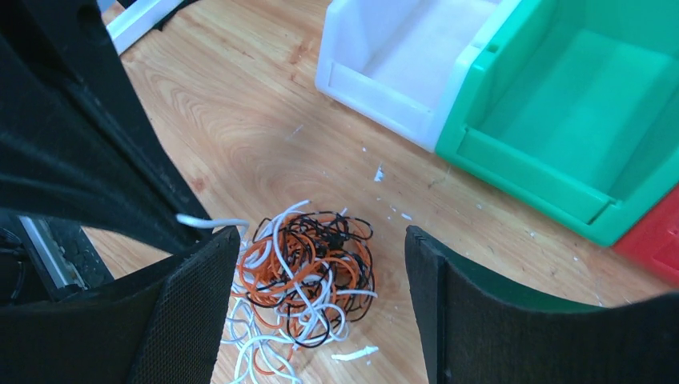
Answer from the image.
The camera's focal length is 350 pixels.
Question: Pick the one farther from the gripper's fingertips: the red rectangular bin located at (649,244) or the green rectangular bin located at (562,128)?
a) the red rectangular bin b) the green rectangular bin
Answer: b

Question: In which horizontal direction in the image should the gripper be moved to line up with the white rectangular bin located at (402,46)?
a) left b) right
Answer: b

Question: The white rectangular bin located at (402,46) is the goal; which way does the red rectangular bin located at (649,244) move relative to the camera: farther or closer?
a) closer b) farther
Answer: b

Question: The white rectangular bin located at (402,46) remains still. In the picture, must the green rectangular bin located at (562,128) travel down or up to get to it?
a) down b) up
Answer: b

